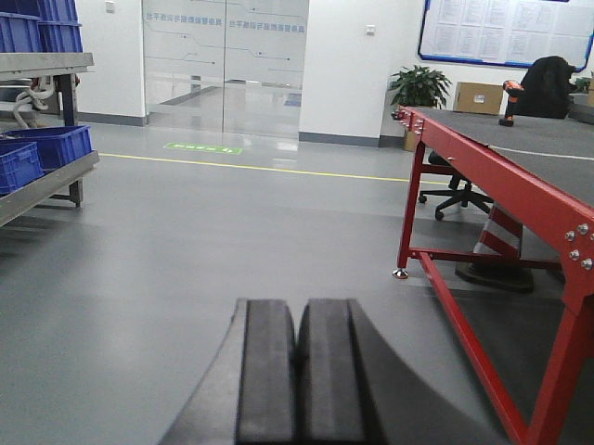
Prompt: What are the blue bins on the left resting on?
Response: A metal shelving rack.

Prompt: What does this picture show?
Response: It shows an open indoor workspace with a grey floor, blue bins on the left and a long red-framed work surface on the right, seen from behind a dark gripper.

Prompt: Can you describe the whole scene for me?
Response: This is an indoor work area with a wide, smooth grey floor marked by a yellow line. Blue bins sit on a rack at the left, and a long red-framed structure with a dark top runs along the right, with a wheeled chair and a leafy plant near it. White panels and a glass partition stand at the back, and dark gripper fingers show at the bottom edge.

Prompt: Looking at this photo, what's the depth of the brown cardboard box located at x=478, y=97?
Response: Depth: 7.7 feet.

